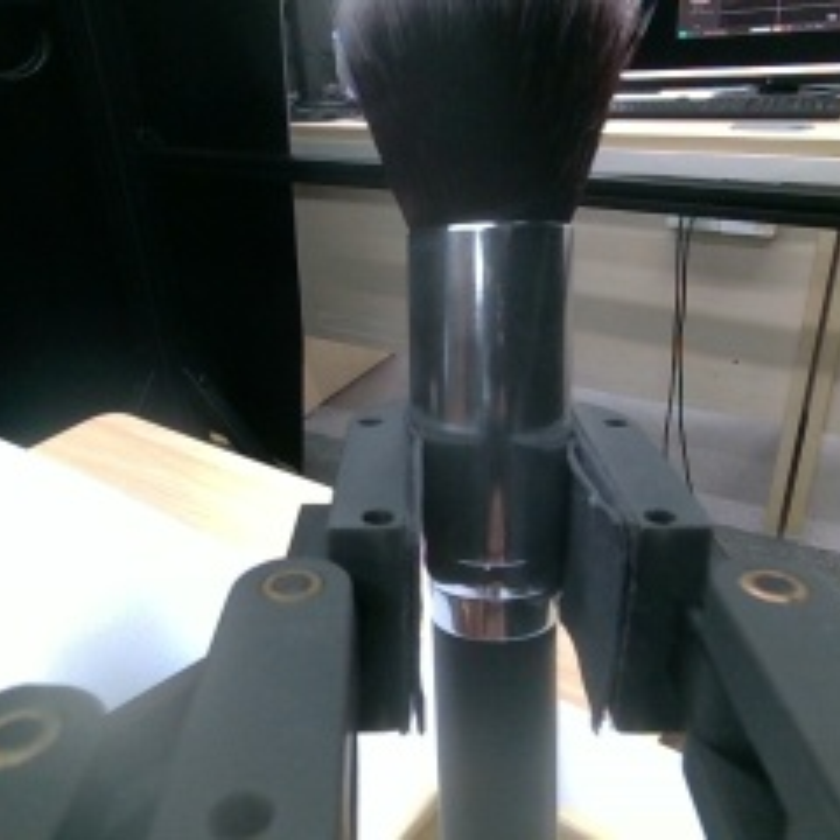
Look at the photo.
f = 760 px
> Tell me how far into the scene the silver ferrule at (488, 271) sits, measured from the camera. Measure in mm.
about 89 mm
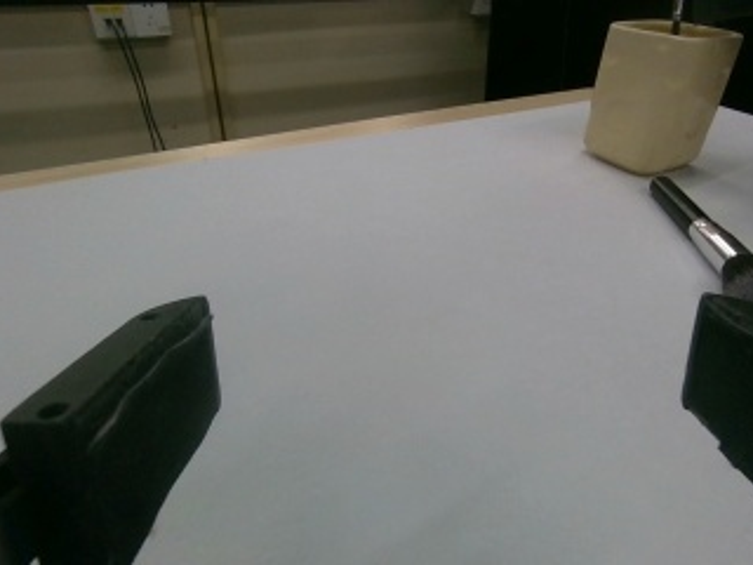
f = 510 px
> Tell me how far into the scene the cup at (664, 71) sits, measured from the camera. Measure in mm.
about 384 mm
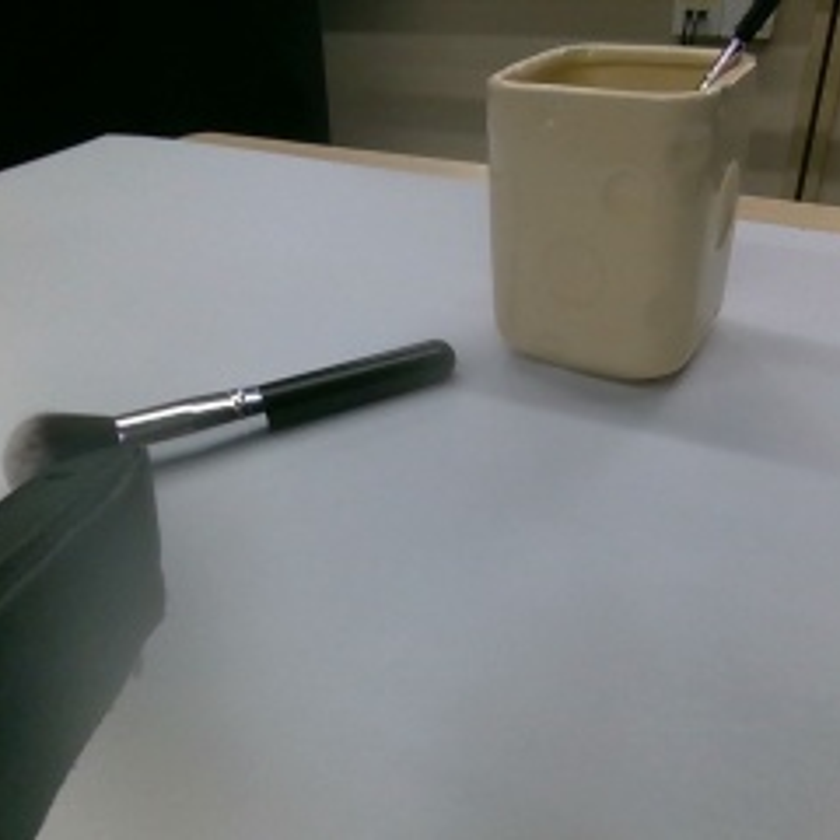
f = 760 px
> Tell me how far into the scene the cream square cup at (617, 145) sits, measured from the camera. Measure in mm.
about 243 mm
